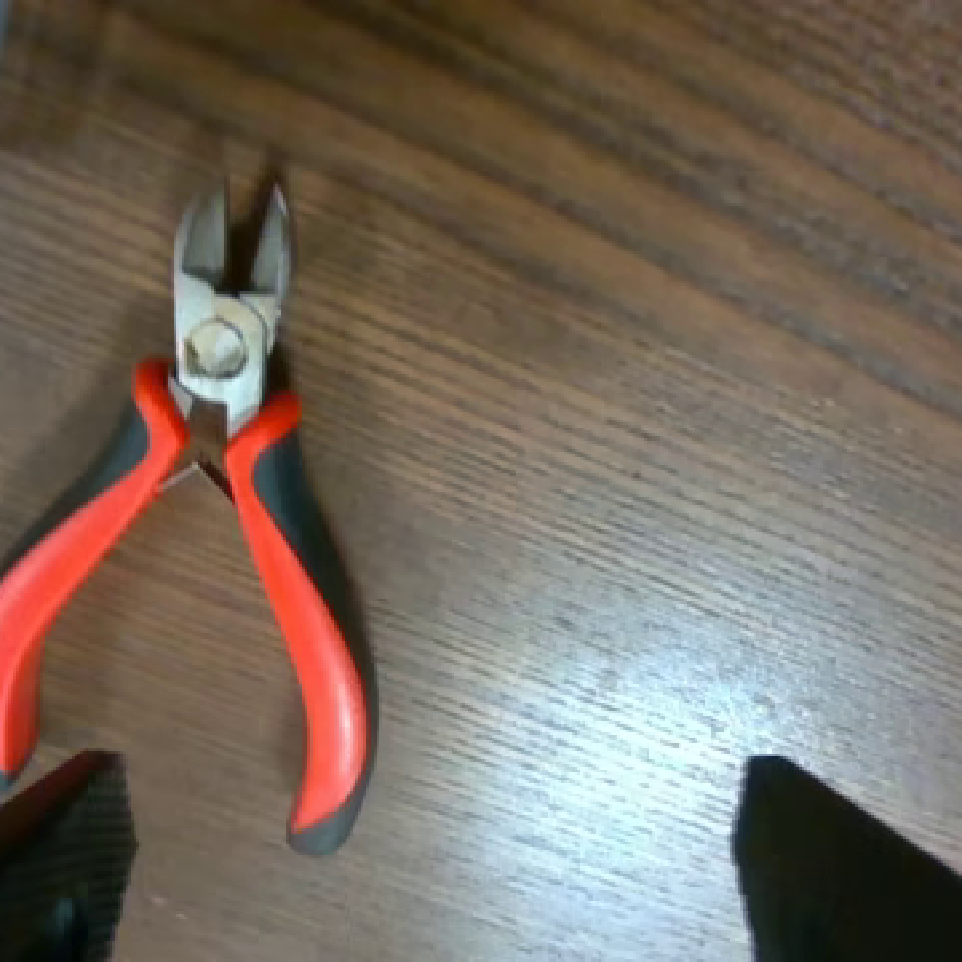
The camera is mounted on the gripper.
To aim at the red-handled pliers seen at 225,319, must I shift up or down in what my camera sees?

up

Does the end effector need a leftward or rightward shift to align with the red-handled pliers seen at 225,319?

left

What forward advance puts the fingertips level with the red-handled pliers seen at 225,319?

4.3 centimetres

